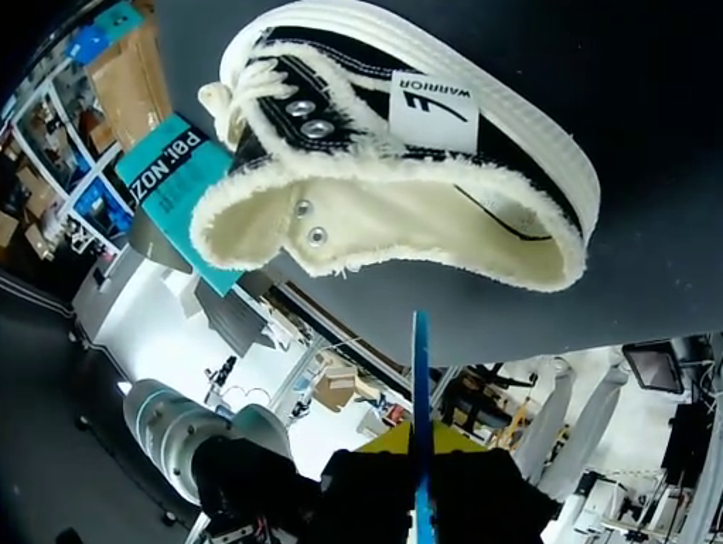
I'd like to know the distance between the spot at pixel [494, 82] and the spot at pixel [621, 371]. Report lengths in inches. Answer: 69.0
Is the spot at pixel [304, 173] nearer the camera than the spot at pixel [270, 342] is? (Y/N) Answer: Y
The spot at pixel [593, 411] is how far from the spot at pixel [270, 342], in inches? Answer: 112.6
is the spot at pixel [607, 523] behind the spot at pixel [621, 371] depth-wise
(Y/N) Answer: Y
